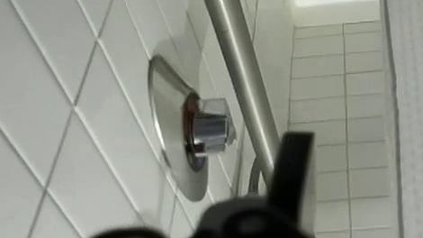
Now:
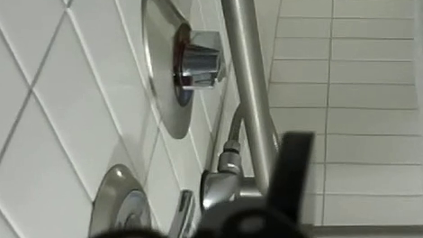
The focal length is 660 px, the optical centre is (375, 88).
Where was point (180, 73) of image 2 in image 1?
[191, 141]
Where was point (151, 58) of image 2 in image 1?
[162, 131]
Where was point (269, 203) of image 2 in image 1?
on the gripper
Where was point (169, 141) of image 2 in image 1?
[188, 205]
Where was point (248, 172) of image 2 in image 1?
hidden
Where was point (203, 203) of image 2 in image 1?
out of view
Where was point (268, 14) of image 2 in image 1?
[281, 58]
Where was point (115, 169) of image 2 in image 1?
out of view
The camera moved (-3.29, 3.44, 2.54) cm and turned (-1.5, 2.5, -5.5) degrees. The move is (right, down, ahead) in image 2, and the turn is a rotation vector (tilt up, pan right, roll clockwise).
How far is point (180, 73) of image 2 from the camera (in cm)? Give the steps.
Match in image 1: (191, 141)
Lens distortion: small
Corrected for the turn = (191, 141) rotated by (1.5, -2.5, 5.5) degrees = (156, 105)
Shift in y = 105 − 73 = 32 px
Pixels from centre = 105 − 88 = 17 px
Depth = (focal length × move down − pixels from centre × move ahead) ÷ shift = (660 × 3.44 − 17 × 2.54) ÷ 32 = (2270.4 − 43.18) ÷ 32 = 2227.22 ÷ 32 = 69.6 cm
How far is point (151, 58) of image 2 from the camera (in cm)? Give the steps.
Match in image 1: (162, 131)
Lens distortion: small
Corrected for the turn = (162, 131) rotated by (1.5, -2.5, 5.5) degrees = (128, 92)
Shift in y = 92 − 58 = 34 px
Pixels from centre = 92 − 88 = 4 px
Depth = (focal length × move down − pixels from centre × move ahead) ÷ shift = (660 × 3.44 − 4 × 2.54) ÷ 34 = (2270.4 − 10.16) ÷ 34 = 2260.24 ÷ 34 = 66.5 cm
